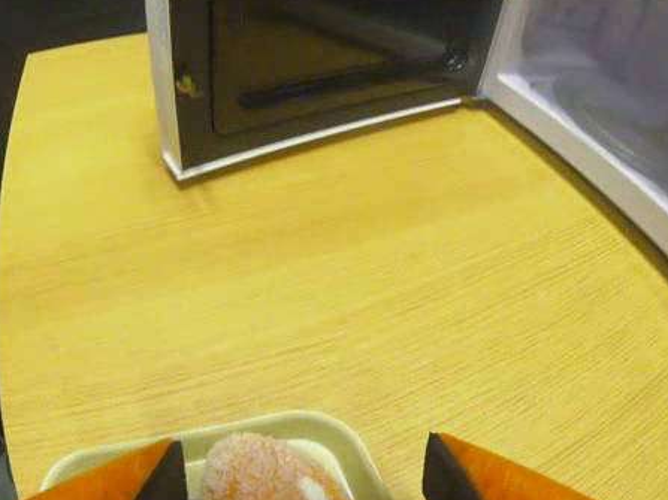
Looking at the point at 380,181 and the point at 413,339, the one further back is the point at 380,181.
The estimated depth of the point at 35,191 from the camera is 302 mm.
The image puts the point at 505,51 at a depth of 421 mm.
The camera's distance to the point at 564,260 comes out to 315 mm.
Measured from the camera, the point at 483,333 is 261 mm away.
